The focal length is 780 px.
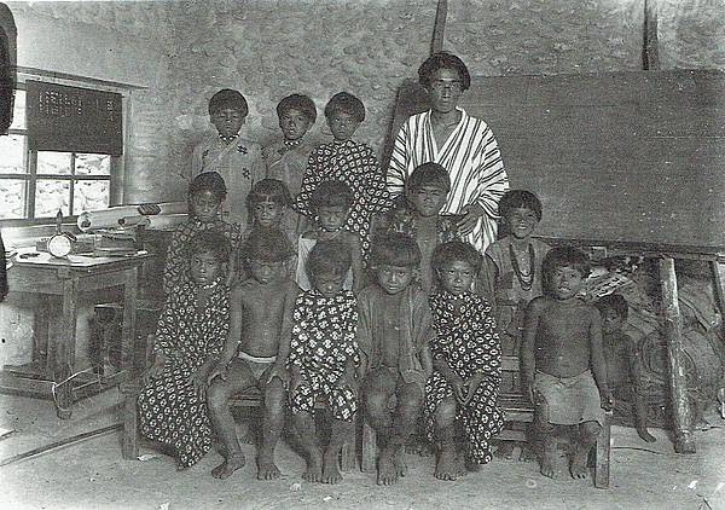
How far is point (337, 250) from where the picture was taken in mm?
3584

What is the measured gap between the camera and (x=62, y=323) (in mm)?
4297

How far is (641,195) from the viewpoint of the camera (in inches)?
185

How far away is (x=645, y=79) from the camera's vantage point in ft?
15.6

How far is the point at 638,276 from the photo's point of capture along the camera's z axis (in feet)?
16.0

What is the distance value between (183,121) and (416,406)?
341 cm

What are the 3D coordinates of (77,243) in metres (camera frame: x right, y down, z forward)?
(-1.70, -0.07, 4.64)

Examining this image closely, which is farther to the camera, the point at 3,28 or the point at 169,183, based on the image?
the point at 169,183

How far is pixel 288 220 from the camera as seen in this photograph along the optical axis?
4238 millimetres

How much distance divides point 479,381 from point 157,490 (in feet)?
4.77

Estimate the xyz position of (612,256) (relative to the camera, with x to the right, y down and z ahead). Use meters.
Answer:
(1.62, 0.01, 5.04)

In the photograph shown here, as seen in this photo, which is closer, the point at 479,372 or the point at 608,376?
the point at 479,372

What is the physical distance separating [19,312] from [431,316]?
2.80m

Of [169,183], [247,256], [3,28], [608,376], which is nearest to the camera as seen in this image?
[3,28]

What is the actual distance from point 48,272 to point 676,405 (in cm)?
344

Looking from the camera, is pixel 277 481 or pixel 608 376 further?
pixel 608 376

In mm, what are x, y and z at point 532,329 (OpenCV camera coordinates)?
(803, 351, 3672)

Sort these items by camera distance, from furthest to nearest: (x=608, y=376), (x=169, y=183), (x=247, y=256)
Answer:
1. (x=169, y=183)
2. (x=608, y=376)
3. (x=247, y=256)

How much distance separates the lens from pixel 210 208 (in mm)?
4059

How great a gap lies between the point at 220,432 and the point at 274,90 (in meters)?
2.98

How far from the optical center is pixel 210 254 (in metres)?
3.72

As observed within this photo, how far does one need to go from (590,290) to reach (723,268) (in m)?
0.90

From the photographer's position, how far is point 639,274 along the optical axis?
4875mm
